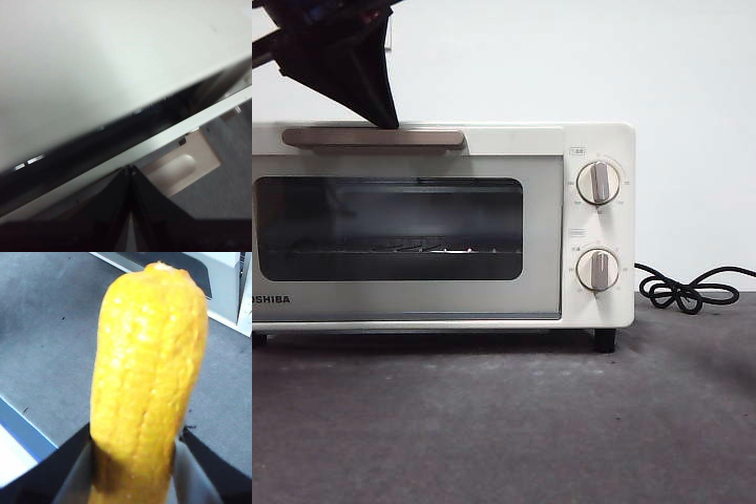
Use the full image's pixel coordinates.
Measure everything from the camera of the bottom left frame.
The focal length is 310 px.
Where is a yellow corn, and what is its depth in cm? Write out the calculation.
Location: (146, 379)
Opposite edges: (91, 396), (186, 405)
Apparent size = √((186 - 91)² + (405 - 396)²) = 95 px
True size ≈ 3.3 cm
Depth = focal length · true size / apparent size = 310 · 3.3 / 95 = 10.8 cm
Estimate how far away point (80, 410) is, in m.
0.44
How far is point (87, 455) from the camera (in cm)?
10.8
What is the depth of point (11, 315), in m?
0.53
